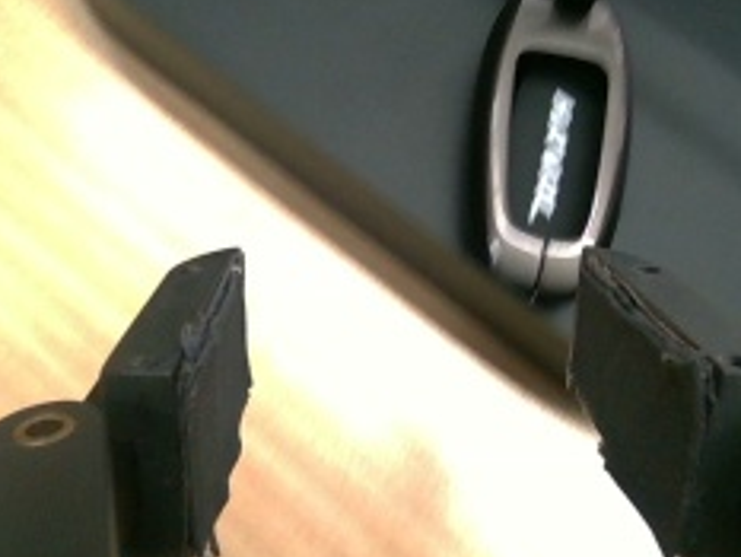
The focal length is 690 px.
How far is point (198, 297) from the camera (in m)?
0.085
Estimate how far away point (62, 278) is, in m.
0.178
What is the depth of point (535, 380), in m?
0.174
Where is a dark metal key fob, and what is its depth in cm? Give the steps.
Pixel: (558, 77)
Opposite edges: (484, 93), (628, 93)
Size in the image = 628 - 484 = 144 px
Actual size ≈ 3.7 cm
Depth = focal length * actual size / size in the image = 690 * 3.7 / 144 = 17.7 cm
